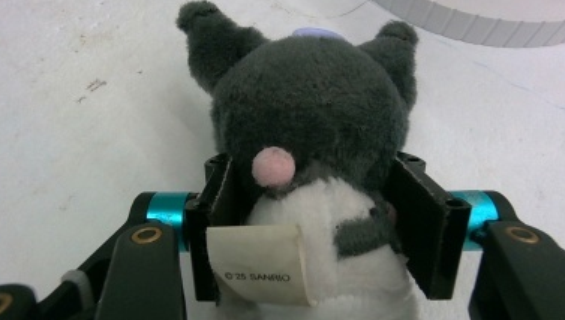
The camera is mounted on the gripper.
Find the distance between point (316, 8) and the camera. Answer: Seen from the camera, point (316, 8) lies at a depth of 17.3 cm.
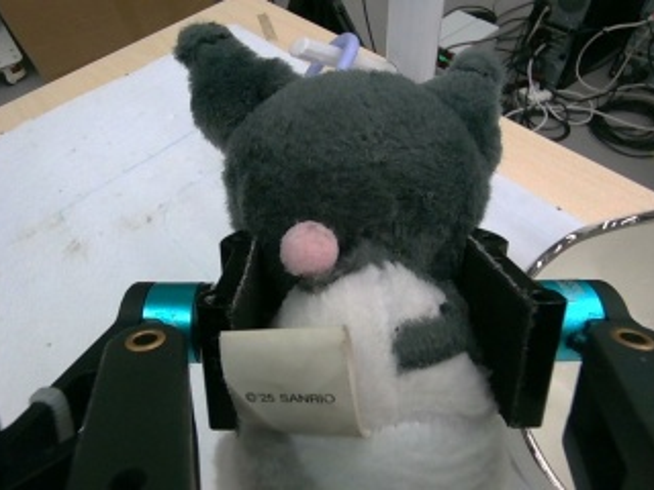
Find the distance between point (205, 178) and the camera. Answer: Seen from the camera, point (205, 178) lies at a depth of 34.4 cm.
